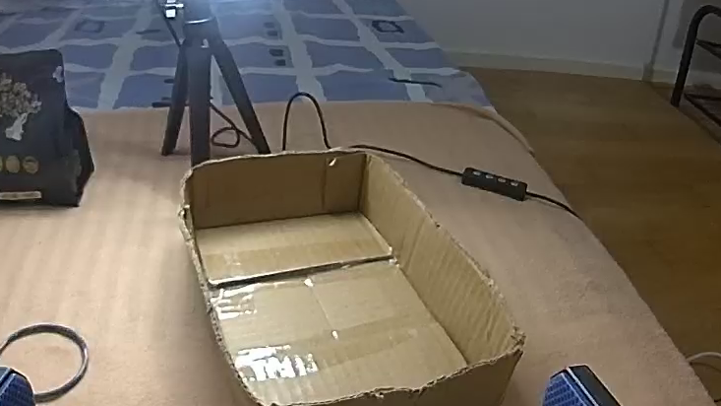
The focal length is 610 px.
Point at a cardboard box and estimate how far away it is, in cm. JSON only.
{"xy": [358, 329], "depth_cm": 42.3}
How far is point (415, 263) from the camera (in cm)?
46.4
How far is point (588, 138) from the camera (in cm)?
151.1
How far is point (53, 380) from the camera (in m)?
0.375
